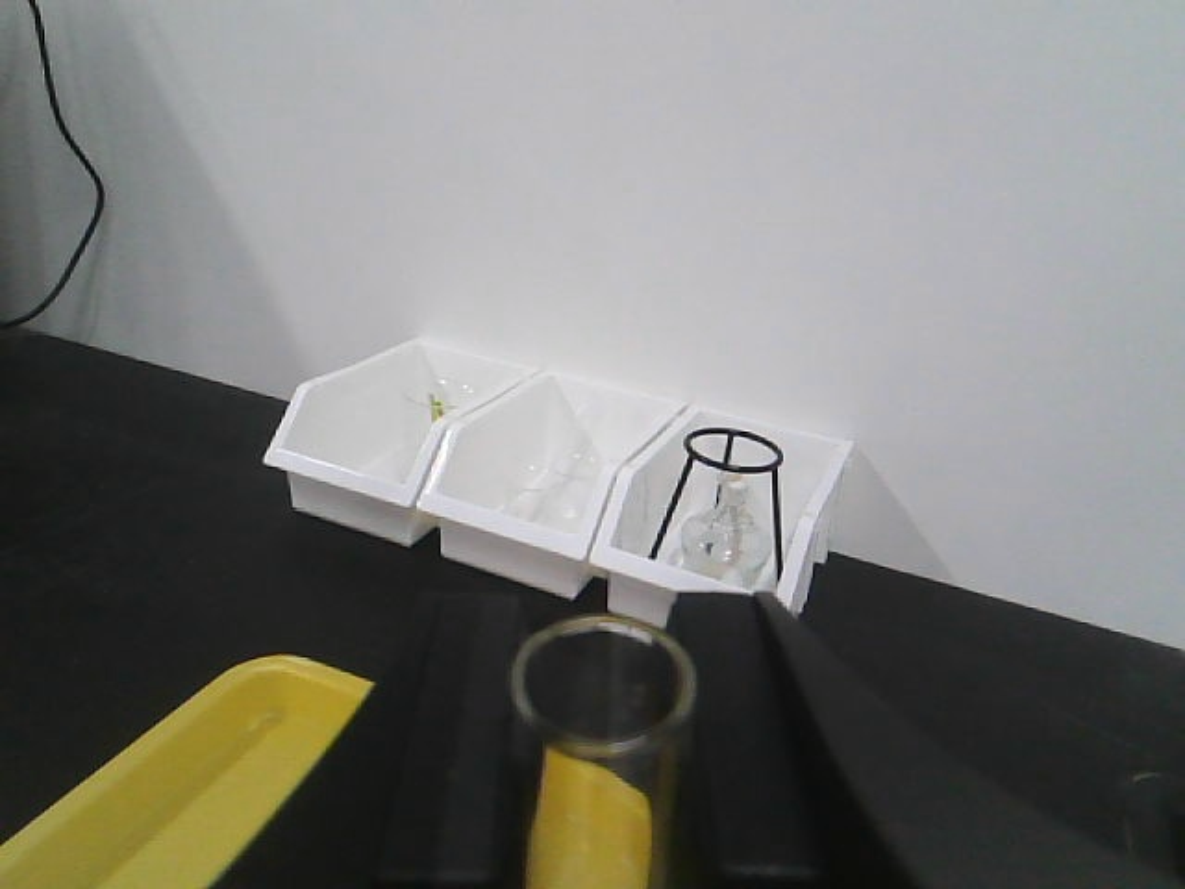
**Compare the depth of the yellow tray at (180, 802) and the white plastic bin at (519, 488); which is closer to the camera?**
yellow tray

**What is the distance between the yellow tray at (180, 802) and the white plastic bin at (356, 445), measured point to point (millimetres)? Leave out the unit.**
435

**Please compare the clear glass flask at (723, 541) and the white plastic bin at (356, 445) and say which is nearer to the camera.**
clear glass flask

